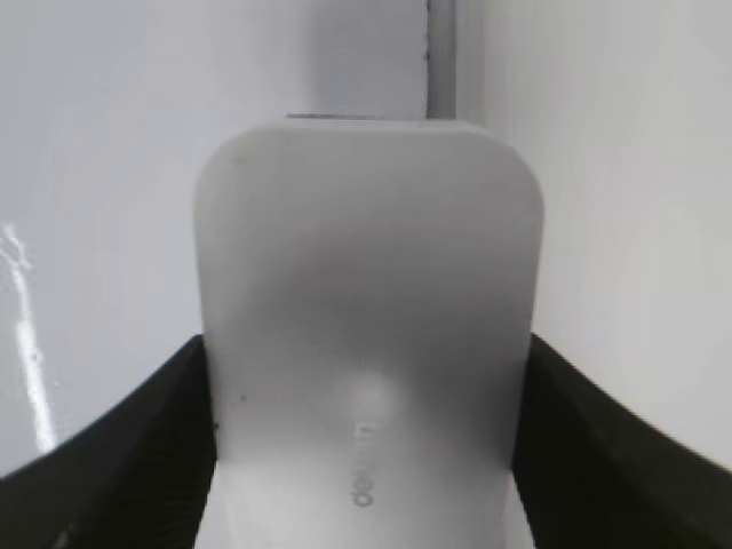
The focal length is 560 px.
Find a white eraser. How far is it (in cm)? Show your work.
Position in the image: (366, 332)
Endpoints: (204, 333), (528, 333)
Size in pixels = 528 - 204 = 324 px
Actual size ≈ 6.3 cm
Depth = focal length * actual size / size in pixels = 560 * 6.3 / 324 = 10.9 cm
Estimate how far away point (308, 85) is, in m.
0.28
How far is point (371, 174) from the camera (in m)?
0.10
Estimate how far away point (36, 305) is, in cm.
29.7
